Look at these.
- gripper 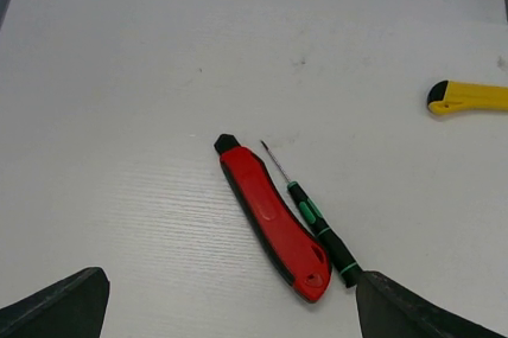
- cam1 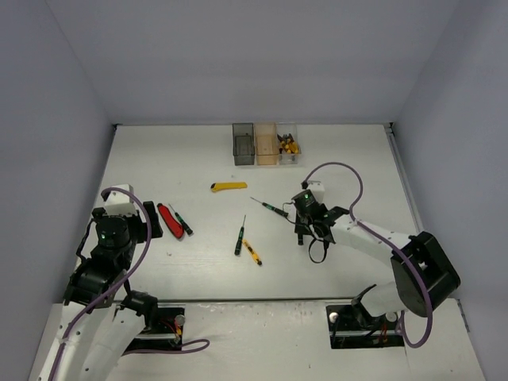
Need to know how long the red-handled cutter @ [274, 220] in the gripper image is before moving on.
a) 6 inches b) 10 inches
a
